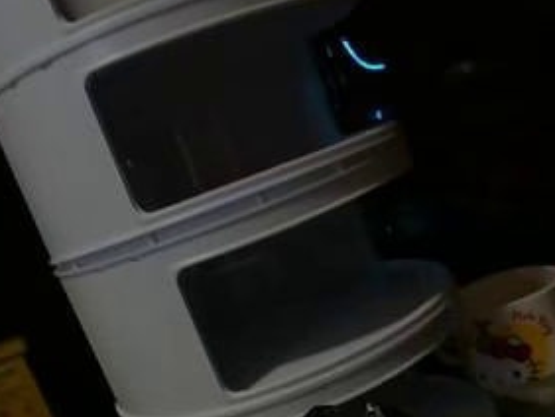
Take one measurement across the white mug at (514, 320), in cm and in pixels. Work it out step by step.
Physical size: about 9.6 cm
Edges: (504, 273), (532, 401)
Size in pixels = sqrt((532 - 504)^2 + (401 - 273)^2) = 131 px
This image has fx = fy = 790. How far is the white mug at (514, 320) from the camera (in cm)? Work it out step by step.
Distance from the camera = focal length * physical size / size in pixels = 790 * 9.6 / 131 = 57.9 cm
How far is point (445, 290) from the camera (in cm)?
48.6
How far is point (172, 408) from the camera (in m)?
0.457
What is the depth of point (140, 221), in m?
0.422
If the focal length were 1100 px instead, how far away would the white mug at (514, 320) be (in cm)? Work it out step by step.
Distance from the camera = focal length * physical size / size in pixels = 1100 * 9.6 / 131 = 80.6 cm
